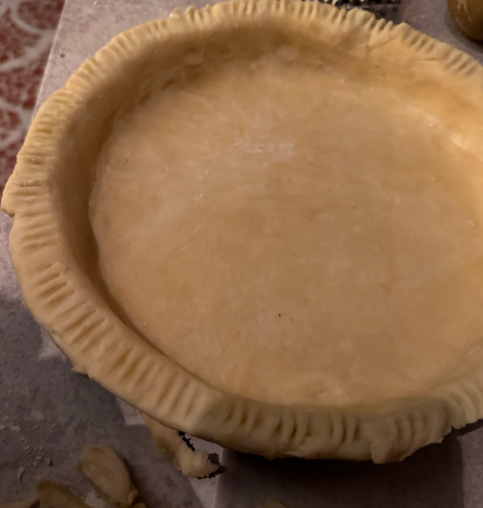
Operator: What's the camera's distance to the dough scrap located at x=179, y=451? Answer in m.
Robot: around 0.355 metres
